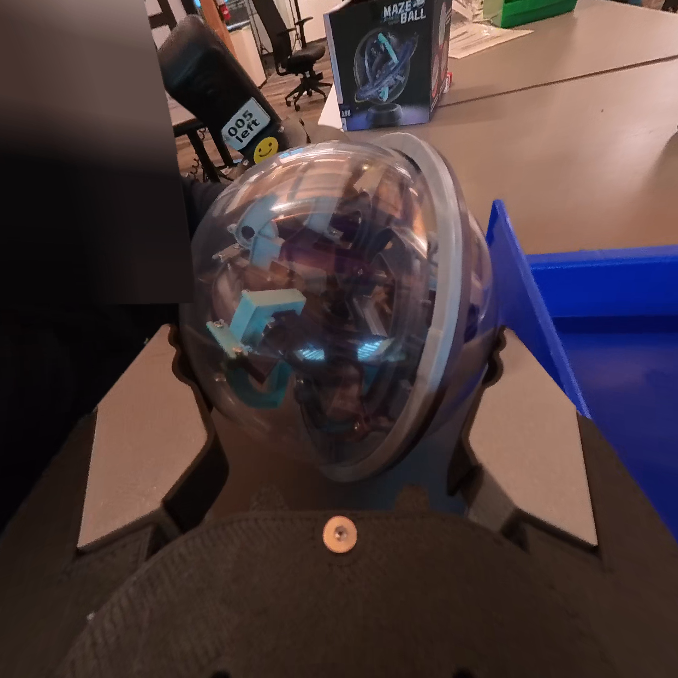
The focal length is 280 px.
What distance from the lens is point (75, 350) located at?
281mm

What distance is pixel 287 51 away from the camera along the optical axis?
135.85 inches

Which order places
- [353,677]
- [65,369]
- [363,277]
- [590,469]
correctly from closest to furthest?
1. [353,677]
2. [590,469]
3. [363,277]
4. [65,369]

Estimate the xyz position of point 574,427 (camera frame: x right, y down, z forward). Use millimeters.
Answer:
(62, 23, 75)

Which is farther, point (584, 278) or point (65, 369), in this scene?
point (65, 369)

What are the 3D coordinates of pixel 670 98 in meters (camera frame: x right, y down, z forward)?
(0.465, -0.338, 0.400)

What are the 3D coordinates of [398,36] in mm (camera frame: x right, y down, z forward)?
(93, -471, 443)

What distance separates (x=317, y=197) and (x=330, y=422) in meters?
0.084

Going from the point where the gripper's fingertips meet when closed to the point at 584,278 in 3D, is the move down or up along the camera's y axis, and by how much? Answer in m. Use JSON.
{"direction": "up", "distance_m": 0.028}

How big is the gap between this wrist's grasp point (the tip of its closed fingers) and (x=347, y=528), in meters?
0.112

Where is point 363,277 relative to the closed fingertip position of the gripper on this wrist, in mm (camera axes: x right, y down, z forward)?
(9, -8, -53)

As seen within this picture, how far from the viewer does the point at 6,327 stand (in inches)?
9.35

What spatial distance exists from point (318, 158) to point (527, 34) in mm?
1093

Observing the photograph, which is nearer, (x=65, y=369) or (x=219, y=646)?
(x=219, y=646)

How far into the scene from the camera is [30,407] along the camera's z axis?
24.5cm

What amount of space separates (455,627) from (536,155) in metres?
0.509

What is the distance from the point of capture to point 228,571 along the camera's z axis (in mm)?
45

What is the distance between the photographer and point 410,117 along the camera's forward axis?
52.3 centimetres

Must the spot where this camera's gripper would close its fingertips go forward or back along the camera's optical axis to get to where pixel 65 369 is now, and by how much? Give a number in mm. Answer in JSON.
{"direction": "forward", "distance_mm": 119}

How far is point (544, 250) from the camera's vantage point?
273 millimetres

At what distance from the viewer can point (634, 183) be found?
0.306 metres

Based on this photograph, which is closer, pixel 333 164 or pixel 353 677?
pixel 353 677

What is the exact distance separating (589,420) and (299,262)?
10.1 centimetres

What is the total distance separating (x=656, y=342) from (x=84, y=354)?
0.486m

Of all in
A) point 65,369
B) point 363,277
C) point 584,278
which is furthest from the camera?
point 65,369

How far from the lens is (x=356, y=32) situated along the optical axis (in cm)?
45.4

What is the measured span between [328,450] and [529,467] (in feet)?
0.214
